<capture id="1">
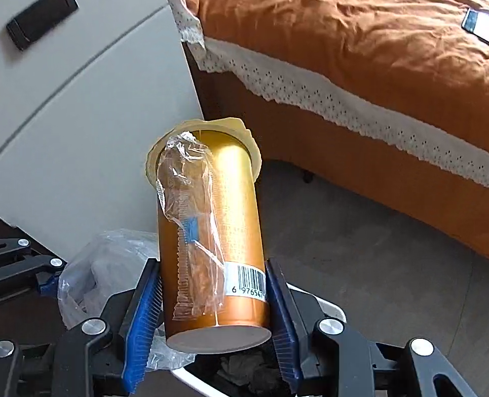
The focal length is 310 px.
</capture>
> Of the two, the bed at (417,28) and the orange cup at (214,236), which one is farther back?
the bed
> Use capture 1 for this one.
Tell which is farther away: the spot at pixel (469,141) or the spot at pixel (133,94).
the spot at pixel (469,141)
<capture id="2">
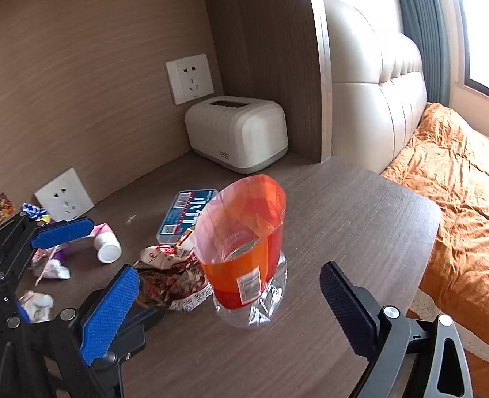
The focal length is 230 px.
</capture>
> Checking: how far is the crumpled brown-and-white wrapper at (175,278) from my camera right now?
0.159 metres
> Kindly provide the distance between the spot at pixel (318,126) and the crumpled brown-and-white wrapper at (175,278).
0.275 metres
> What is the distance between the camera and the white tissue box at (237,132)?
0.291 metres
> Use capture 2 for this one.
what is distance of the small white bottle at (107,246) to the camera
0.219 metres
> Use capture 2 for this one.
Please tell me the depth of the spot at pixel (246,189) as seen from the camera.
0.143 metres
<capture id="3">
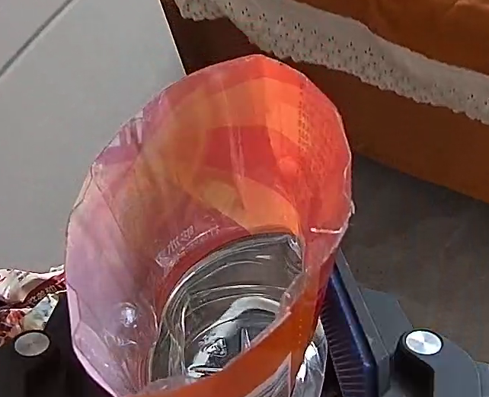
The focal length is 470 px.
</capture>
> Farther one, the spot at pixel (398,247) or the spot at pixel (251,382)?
the spot at pixel (398,247)
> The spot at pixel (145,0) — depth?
0.411 metres
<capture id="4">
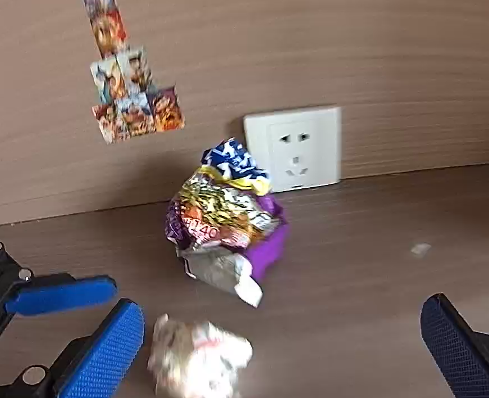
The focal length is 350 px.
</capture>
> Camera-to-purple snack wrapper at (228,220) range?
0.264 metres
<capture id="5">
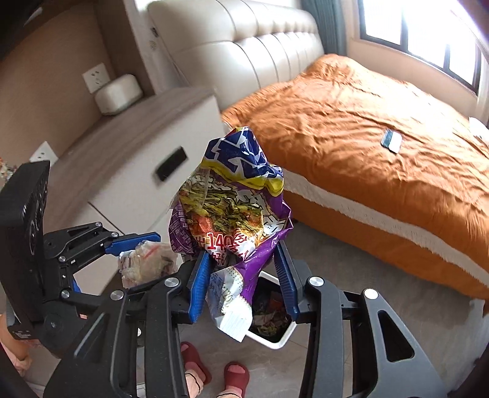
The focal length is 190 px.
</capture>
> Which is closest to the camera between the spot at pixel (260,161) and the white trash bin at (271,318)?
the spot at pixel (260,161)
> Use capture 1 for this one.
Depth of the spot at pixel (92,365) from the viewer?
0.060 metres
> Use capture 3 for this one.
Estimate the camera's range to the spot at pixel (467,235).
0.807 metres
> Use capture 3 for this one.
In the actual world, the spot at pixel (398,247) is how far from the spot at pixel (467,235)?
0.138 metres
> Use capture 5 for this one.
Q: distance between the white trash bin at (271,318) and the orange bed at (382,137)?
0.840 metres
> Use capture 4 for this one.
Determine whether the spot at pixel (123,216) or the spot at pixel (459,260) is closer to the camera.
the spot at pixel (459,260)
